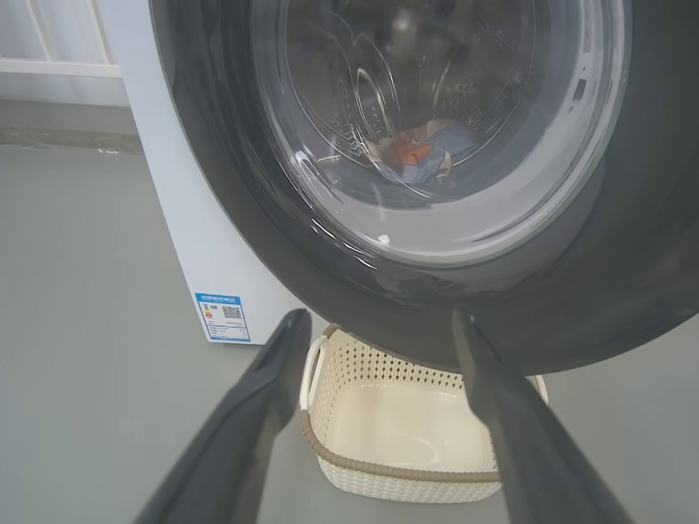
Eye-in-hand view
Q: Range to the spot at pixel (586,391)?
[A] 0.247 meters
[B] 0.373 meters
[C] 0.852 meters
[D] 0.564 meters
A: [D] 0.564 meters
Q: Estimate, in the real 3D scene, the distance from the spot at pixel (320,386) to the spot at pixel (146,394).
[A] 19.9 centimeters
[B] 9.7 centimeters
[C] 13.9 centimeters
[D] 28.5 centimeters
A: [D] 28.5 centimeters
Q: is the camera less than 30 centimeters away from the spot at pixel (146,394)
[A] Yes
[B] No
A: [B] No
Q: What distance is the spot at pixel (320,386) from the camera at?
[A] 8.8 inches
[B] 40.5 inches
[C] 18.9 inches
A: [C] 18.9 inches
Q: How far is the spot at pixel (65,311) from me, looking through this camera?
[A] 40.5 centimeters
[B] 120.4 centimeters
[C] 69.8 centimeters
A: [C] 69.8 centimeters
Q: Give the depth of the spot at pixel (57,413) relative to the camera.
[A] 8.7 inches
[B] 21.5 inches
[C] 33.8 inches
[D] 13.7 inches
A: [B] 21.5 inches
